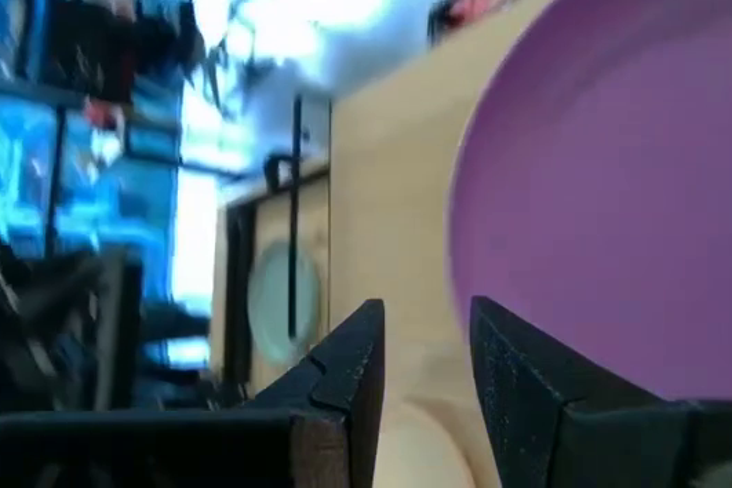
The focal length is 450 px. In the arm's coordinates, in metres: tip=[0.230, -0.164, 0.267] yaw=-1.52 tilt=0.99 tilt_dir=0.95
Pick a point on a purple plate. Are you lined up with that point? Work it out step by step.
Purple plate: pixel (651, 199)
Spot straight below the gripper: (644, 320)
Gap right in the picture ≈ 0.009 m
Gap up in the picture ≈ 0.052 m
Picture right, in the arm's axes = (cos(yaw), sin(yaw)) = (cos(-1.52), sin(-1.52)) = (0.051, -0.999)
Picture up, in the arm's axes = (-sin(yaw), cos(yaw)) = (0.999, 0.051)
Move = gap right * picture right + gap up * picture up = 0.009 * (0.051, -0.999) + 0.052 * (0.999, 0.051) = (0.052, -0.006) m
Goal = tip + move = (0.230, -0.164) + (0.052, -0.006) = (0.282, -0.170) m
Distance to move = sqrt(0.052^2 + (-0.006)^2) = 0.052 m
Lined up (within 0.02 m)? 0.052 >= 0.02, so no
